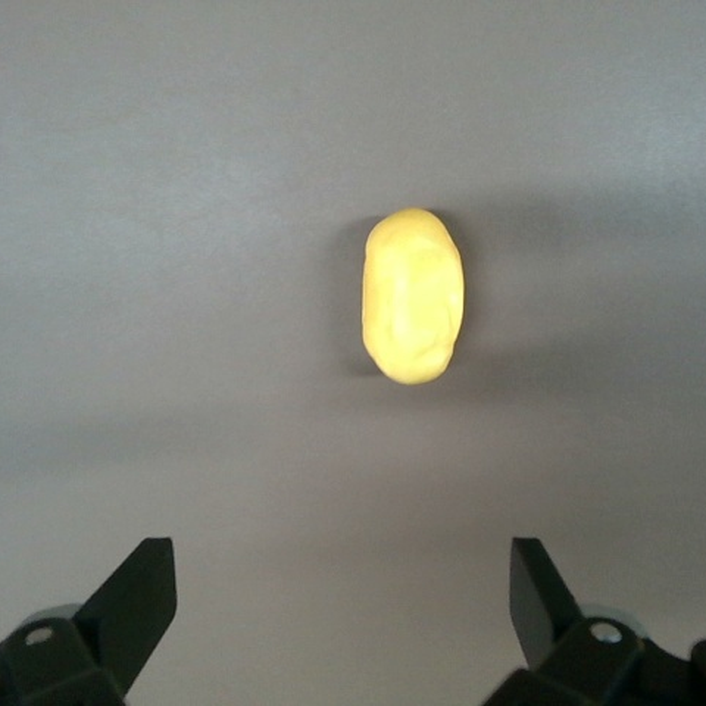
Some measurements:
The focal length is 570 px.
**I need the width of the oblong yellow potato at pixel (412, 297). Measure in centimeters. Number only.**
4.8

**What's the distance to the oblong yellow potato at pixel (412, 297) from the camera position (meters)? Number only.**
0.261

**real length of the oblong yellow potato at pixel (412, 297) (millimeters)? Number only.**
84

